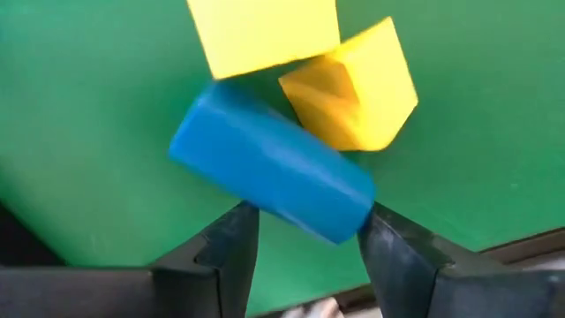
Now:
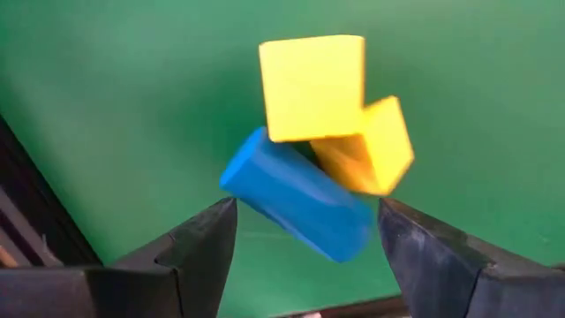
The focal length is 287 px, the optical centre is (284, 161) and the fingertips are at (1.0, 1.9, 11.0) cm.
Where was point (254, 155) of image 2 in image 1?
[202, 111]
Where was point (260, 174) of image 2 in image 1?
[211, 129]
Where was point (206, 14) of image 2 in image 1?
out of view
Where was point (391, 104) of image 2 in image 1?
[386, 27]
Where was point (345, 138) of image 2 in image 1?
[322, 69]
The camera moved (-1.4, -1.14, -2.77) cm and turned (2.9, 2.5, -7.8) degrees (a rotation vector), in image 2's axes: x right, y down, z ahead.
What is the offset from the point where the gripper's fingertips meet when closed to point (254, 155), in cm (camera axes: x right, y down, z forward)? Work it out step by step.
Match in image 1: (202, 111)
Lens distortion: small
Without the rotation = (202, 111) rotated by (-2.9, -2.5, 7.8) degrees = (196, 114)
Disparity in x = 196 − 254 = -58 px
Pixels from centre = 196 − 284 = -88 px
Depth = (focal length × move right − pixels from centre × move ahead) / disparity = (287 × (-1.4) − (-88) × (-2.77)) / (-58) = (-401.8 − 243.76) / (-58) = -645.56 / (-58) = 11.1 cm
Right of the camera = (x − centre x) × depth / focal length = (254 − 284) × 11.1 / 287 = -1.2 cm
Down from the camera = (y − centre y) × depth / focal length = (155 − 161) × 11.1 / 287 = -0.2 cm
From the fingertips = (right, down, depth) − fingertips = (-1.2, -0.2, 11.1) − (1.0, 1.9, 11.0) = (-2.2, -2.1, 0.1) cm
If I closed now, would that point be between the fingertips? no
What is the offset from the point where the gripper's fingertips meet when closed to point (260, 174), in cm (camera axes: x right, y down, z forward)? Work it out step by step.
Match in image 1: (211, 129)
Lens distortion: small
Without the rotation = (211, 129) rotated by (-2.9, -2.5, 7.8) degrees = (202, 133)
Disparity in x = 202 − 260 = -58 px
Pixels from centre = 202 − 284 = -82 px
Depth = (focal length × move right − pixels from centre × move ahead) / disparity = (287 × (-1.4) − (-82) × (-2.77)) / (-58) = (-401.8 − 227.14) / (-58) = -628.94 / (-58) = 10.8 cm
Right of the camera = (x − centre x) × depth / focal length = (260 − 284) × 10.8 / 287 = -0.9 cm
Down from the camera = (y − centre y) × depth / focal length = (174 − 161) × 10.8 / 287 = 0.5 cm
From the fingertips = (right, down, depth) − fingertips = (-0.9, 0.5, 10.8) − (1.0, 1.9, 11.0) = (-1.9, -1.4, -0.2) cm
If I closed now, would that point be between the fingertips? maybe
